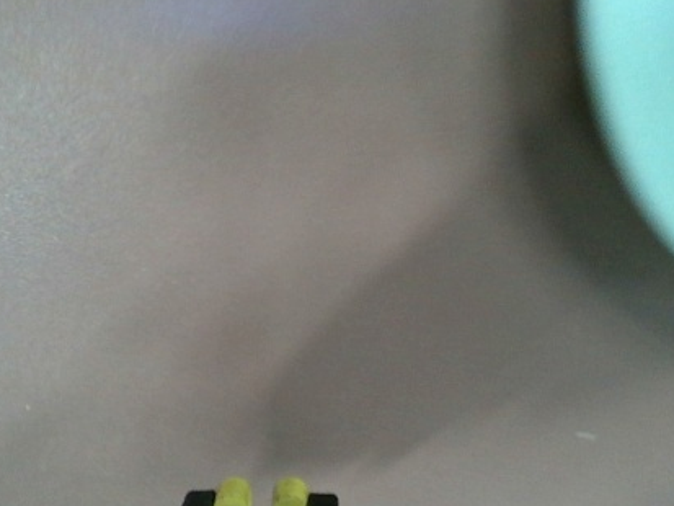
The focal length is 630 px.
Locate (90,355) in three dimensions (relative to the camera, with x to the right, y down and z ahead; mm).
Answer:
(-68, 28, 170)

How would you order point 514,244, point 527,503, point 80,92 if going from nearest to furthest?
point 80,92
point 514,244
point 527,503

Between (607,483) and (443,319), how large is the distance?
0.266 feet

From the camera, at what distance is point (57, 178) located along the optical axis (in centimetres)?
15.9

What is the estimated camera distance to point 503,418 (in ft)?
0.621

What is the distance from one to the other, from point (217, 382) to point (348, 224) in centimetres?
5.8

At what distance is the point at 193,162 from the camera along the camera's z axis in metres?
0.162

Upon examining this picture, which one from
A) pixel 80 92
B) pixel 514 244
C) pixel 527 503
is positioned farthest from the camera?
pixel 527 503

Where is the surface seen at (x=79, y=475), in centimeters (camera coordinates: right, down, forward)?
(-7.6, 6.6, 17.8)

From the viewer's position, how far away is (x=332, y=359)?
0.179 m

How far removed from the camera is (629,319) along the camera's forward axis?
186 millimetres

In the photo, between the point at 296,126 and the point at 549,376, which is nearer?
the point at 296,126

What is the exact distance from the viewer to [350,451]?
18.6cm

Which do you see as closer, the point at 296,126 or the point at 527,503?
the point at 296,126

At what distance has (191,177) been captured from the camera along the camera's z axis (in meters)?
0.163

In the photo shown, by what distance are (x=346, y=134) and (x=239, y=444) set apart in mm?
94

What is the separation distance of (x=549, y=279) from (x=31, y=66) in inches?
5.75

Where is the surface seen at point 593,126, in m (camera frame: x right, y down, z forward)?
(0.067, -0.033, 0.171)

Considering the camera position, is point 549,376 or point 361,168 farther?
point 549,376

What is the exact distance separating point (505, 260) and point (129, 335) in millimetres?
106

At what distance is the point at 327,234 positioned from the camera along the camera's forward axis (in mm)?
170

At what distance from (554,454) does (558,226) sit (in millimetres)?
72

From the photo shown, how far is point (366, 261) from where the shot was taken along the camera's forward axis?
173 mm
